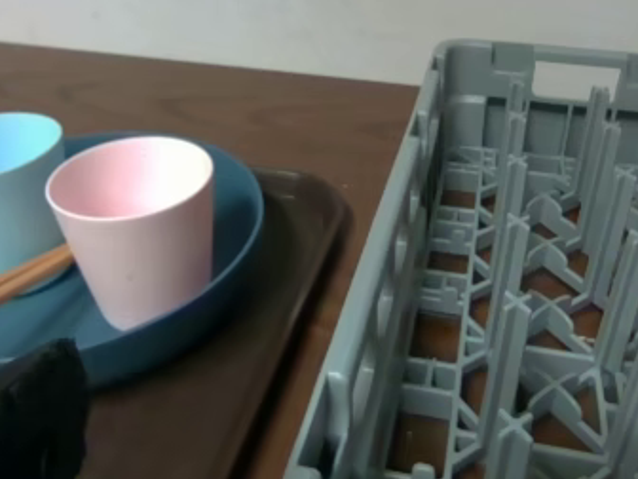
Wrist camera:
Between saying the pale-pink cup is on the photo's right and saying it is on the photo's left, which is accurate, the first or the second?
the second
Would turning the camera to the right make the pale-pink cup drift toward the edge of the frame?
yes
